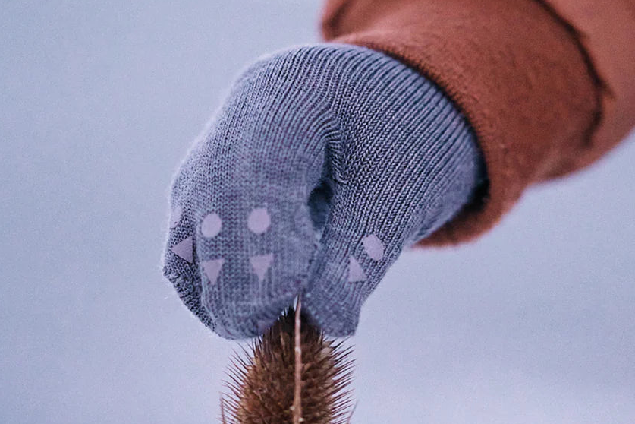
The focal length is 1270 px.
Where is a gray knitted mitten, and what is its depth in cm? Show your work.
Pixel: (313, 188)
Opposite edges: (179, 295), (436, 87)
Size in pixels = √((436 − 179)² + (295 − 87)²) = 331 px
Actual size ≈ 9.0 cm
Depth = focal length × actual size / size in pixels = 1270 × 9.0 / 331 = 34.5 cm
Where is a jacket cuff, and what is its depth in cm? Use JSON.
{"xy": [480, 69], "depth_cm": 37.2}
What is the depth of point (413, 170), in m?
0.356
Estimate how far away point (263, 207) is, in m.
0.331
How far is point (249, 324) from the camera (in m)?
0.332
